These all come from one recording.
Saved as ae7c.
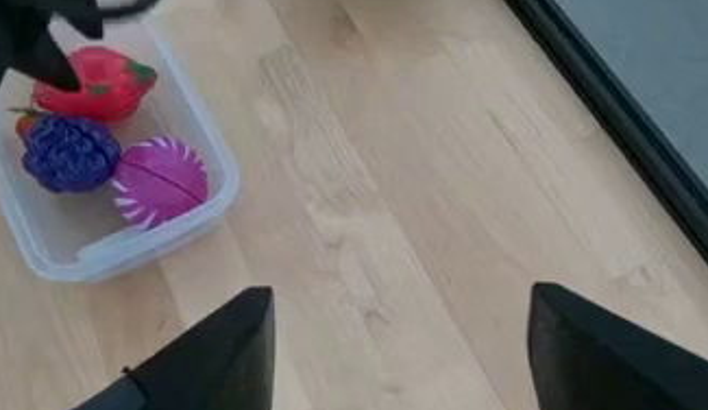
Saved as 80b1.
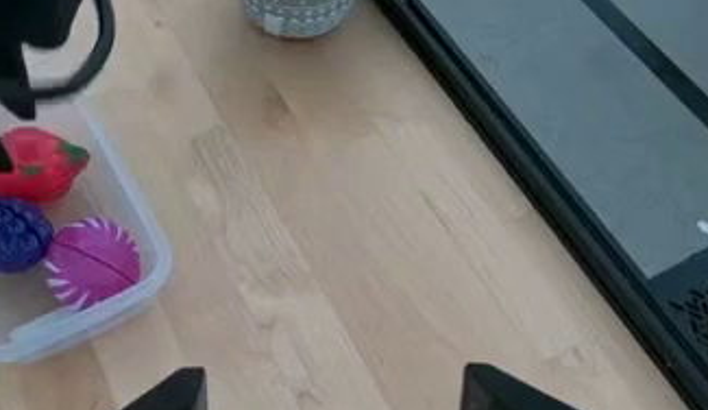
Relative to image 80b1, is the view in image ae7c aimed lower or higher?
Lower.

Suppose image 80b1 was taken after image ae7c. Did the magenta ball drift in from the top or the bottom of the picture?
The top.

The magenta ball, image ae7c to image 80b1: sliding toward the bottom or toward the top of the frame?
Toward the bottom.

